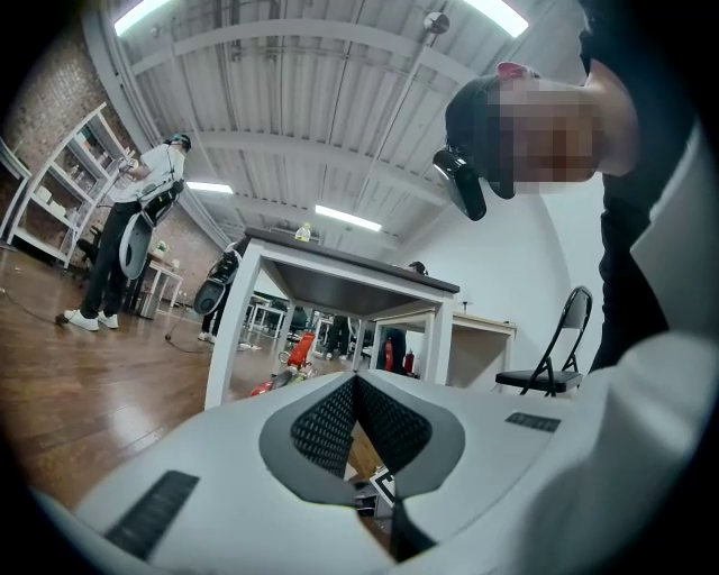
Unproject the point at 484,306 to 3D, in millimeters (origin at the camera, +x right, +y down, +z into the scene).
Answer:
(1422, 245, 1610)

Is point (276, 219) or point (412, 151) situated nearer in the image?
point (412, 151)

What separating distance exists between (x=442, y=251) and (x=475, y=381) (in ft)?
6.45

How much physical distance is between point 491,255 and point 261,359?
2.96 metres

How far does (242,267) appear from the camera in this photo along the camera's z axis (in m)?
0.48

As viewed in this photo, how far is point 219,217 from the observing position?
171.71 inches

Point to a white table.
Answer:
[337, 281]

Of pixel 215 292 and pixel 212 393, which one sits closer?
pixel 212 393

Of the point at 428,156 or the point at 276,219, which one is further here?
the point at 276,219

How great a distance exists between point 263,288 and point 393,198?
618.4 centimetres

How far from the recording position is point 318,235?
15.718 ft

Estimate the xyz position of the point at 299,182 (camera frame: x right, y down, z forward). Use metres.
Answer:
(-1.167, -2.081, 3.063)

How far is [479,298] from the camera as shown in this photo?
1.71 meters

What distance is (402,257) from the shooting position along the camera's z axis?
13.201 feet

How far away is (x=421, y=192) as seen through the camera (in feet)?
7.93

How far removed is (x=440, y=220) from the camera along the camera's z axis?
9.040 feet

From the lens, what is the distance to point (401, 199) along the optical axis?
306.1cm

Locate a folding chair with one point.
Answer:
(555,347)

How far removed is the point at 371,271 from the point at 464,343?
6.160 feet
